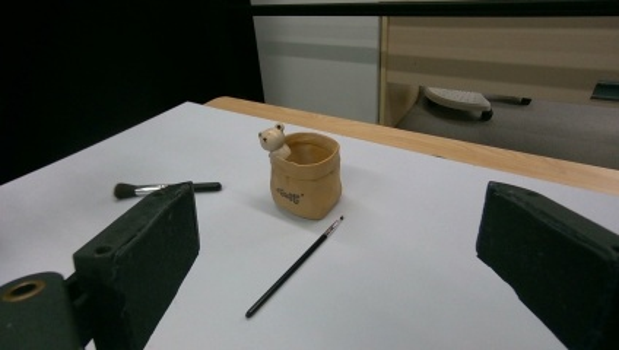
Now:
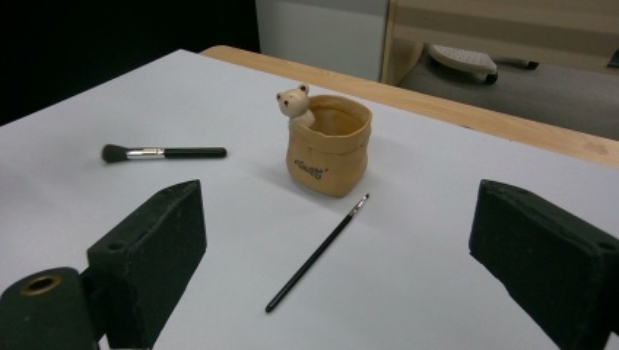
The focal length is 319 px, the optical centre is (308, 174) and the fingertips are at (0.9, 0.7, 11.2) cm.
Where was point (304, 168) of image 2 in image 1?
[284, 195]
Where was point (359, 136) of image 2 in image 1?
[328, 164]
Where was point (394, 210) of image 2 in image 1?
[366, 229]
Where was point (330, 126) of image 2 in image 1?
[308, 158]
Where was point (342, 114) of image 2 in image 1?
[316, 147]
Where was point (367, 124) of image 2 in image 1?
[334, 154]
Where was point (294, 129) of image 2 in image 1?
[273, 161]
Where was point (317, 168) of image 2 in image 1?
[294, 194]
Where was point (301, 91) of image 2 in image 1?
[277, 129]
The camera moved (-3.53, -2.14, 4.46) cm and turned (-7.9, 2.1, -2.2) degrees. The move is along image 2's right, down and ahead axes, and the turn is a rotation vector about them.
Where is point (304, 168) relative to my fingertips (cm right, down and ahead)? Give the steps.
Same point in image 1: (284, 195)
Lens distortion: small
Corrected for the turn = (284, 195) rotated by (7.9, -2.1, 2.2) degrees = (272, 150)
Disparity in x = 272 - 304 = -32 px
Pixels from centre = 272 - 308 = -36 px
Depth = (focal length × move right - pixels from centre × move ahead) / disparity = (319 × (-3.53) - (-36) × 4.46) / (-32) = (-1126.07 - (-160.56)) / (-32) = -965.51 / (-32) = 30.2 cm
Right of the camera = (x - centre x) × depth / focal length = (304 - 308) × 30.2 / 319 = -0.4 cm
Down from the camera = (y - centre y) × depth / focal length = (168 - 174) × 30.2 / 319 = -0.6 cm
Offset = (right, down, depth) - fingertips = (-0.4, -0.6, 30.2) - (0.9, 0.7, 11.2) = (-1.3, -1.3, 19.0) cm
Would closing now pinch that exact spot? no
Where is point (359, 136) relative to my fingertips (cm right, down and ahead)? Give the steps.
Same point in image 1: (328, 164)
Lens distortion: small
Corrected for the turn = (328, 164) rotated by (7.9, -2.1, 2.2) degrees = (318, 120)
Disparity in x = 318 - 359 = -41 px
Pixels from centre = 318 - 308 = 10 px
Depth = (focal length × move right - pixels from centre × move ahead) / disparity = (319 × (-3.53) - 10 × 4.46) / (-41) = (-1126.07 - 44.6) / (-41) = -1170.67 / (-41) = 28.6 cm
Right of the camera = (x - centre x) × depth / focal length = (359 - 308) × 28.6 / 319 = 4.6 cm
Down from the camera = (y - centre y) × depth / focal length = (136 - 174) × 28.6 / 319 = -3.4 cm
Offset = (right, down, depth) - fingertips = (4.6, -3.4, 28.6) - (0.9, 0.7, 11.2) = (3.7, -4.1, 17.4) cm
Would closing now pinch that exact spot? no
